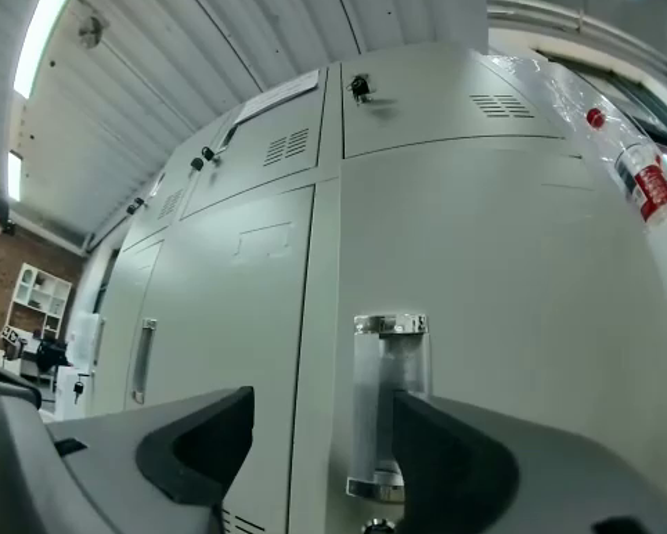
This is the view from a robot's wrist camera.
the spot at (348, 144) range from camera (centimeters)	23.3
depth at the spot at (205, 406) (centimeters)	6.0
depth at the spot at (349, 262) (centimeters)	16.4
distance the spot at (348, 144) to the spot at (335, 228) (centimeters)	12.4
the spot at (163, 154) compared to the spot at (154, 271), nearer	spot at (154, 271)
the spot at (335, 228) depth value (centimeters)	18.3
point-to-point distance the spot at (163, 154)–the spot at (349, 262) (centimeters)	245.6
